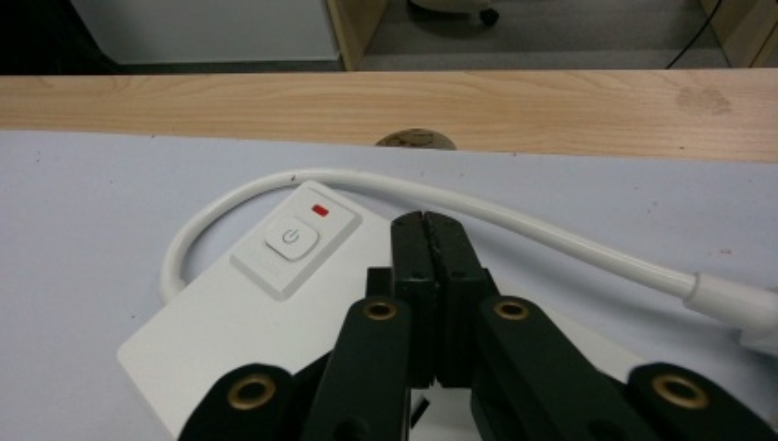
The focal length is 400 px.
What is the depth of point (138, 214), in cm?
19.0
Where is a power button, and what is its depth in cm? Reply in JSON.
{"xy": [290, 237], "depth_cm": 13.0}
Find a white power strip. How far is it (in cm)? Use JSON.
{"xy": [257, 313], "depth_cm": 11.7}
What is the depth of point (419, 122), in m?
0.237
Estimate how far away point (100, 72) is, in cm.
119.9
